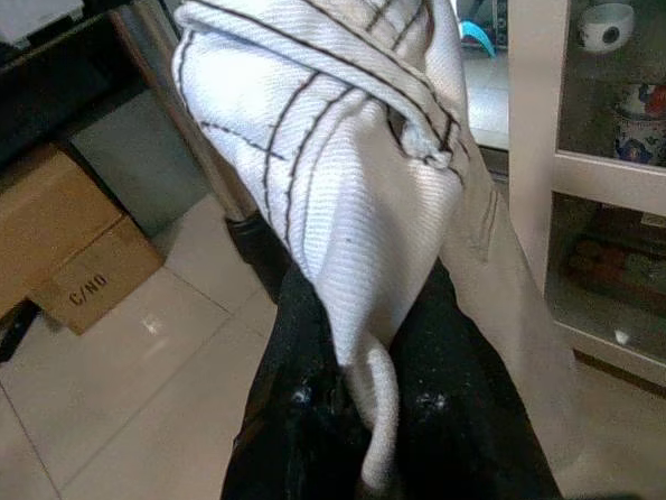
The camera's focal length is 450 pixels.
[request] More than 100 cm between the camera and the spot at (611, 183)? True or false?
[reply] false
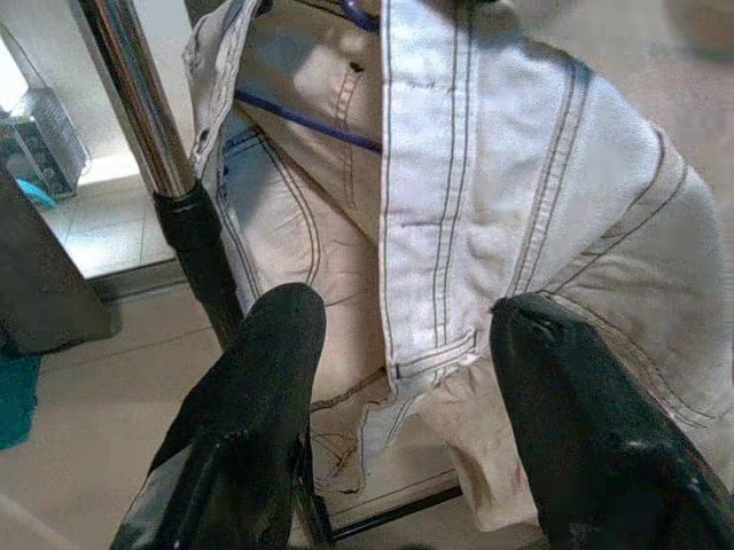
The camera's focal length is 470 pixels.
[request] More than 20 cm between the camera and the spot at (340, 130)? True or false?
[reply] true
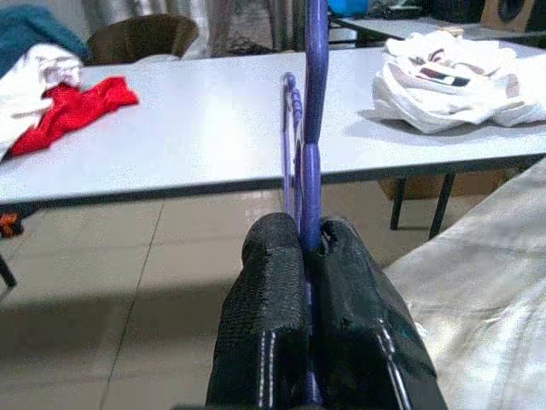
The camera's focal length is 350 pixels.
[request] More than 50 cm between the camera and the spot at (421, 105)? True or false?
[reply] false
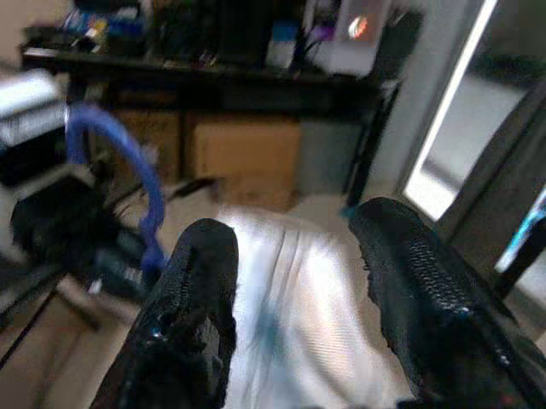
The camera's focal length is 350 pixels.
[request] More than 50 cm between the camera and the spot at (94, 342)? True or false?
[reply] true
